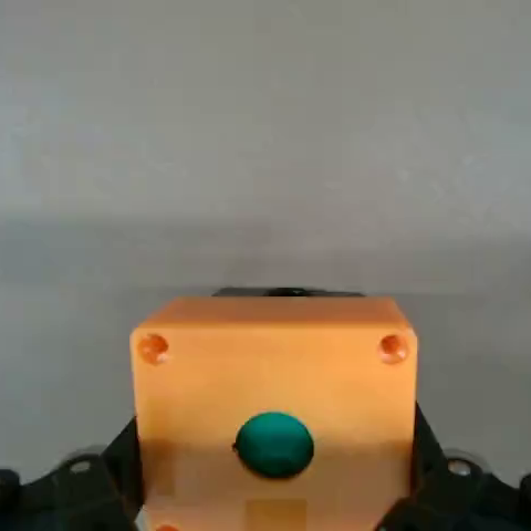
Your fingertips get to the orange button box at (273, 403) if you move the hand 0.000 m to the left, 0.020 m up and 0.037 m back.
The Euclidean distance from the gripper fingertips to the green button is 0.038 m.
